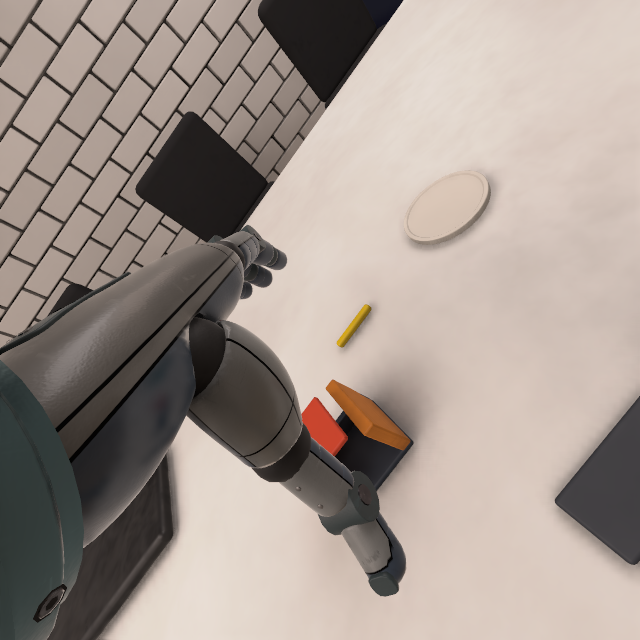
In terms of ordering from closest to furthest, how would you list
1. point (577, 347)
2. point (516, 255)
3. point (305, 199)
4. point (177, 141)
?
point (577, 347)
point (516, 255)
point (305, 199)
point (177, 141)

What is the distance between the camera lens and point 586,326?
25.1 centimetres

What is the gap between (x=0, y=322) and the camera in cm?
183.4

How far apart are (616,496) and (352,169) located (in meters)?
0.642

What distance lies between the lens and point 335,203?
2.089 feet

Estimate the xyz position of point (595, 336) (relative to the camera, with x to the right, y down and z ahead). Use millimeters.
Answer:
(218, 13, 244)

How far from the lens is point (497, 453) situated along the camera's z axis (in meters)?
0.252

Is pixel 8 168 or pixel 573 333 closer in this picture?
pixel 573 333

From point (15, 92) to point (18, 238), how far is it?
72.6 cm

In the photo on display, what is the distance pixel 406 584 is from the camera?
253 mm

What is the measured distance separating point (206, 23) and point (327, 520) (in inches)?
96.97

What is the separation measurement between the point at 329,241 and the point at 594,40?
0.426 meters

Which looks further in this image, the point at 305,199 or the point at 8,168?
the point at 8,168

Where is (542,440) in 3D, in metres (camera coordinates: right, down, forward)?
(0.171, 0.092, 0.237)

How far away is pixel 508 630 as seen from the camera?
20.3cm

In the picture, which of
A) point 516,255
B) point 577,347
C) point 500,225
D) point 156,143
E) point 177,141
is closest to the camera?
point 577,347

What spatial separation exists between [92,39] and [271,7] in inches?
37.06

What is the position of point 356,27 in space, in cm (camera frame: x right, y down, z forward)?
(18.8, -150.9, 159.1)

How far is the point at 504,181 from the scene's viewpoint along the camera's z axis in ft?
1.223

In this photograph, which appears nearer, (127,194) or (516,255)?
(516,255)

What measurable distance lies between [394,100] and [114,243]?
1.928m

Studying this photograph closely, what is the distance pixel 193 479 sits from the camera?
526 mm

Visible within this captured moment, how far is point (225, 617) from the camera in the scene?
35.6cm
